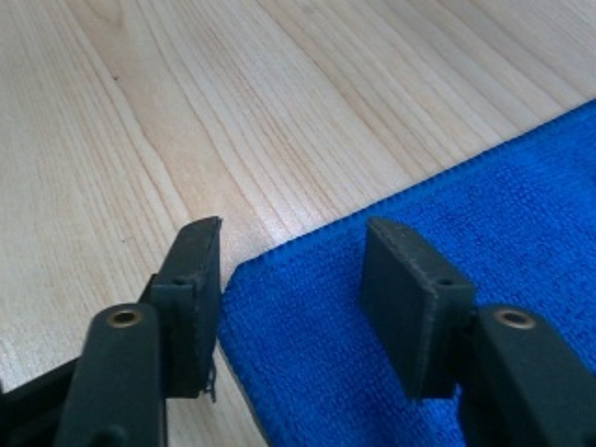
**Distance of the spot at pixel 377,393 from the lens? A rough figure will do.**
10cm.

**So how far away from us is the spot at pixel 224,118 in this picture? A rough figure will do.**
14cm.

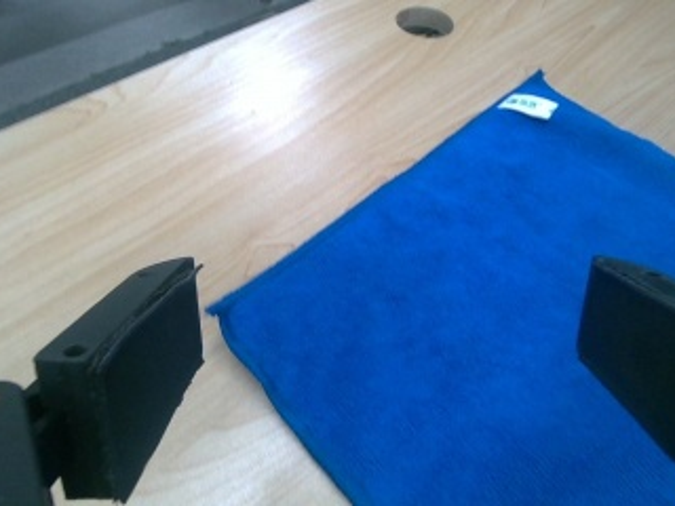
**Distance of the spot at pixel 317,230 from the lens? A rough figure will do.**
25cm.

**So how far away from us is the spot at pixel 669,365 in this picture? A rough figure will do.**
7cm.

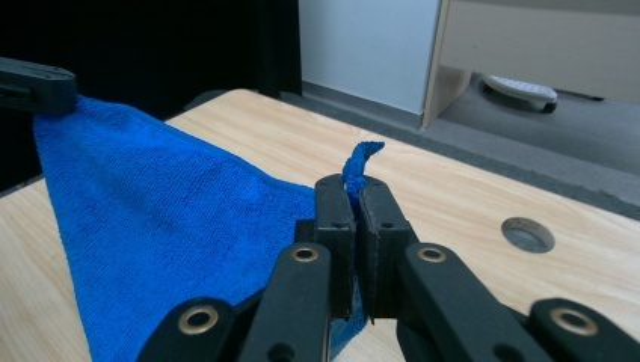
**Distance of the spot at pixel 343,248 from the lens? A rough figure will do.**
8cm.

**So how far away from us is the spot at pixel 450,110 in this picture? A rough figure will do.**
171cm.

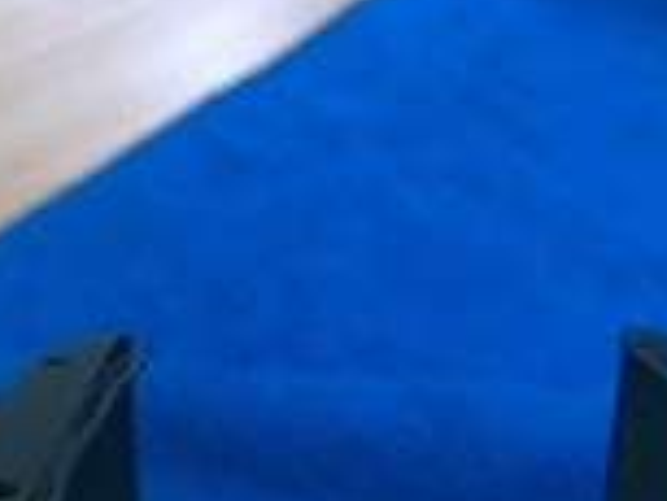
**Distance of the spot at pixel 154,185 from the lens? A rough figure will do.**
25cm.

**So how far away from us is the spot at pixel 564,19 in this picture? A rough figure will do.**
31cm.

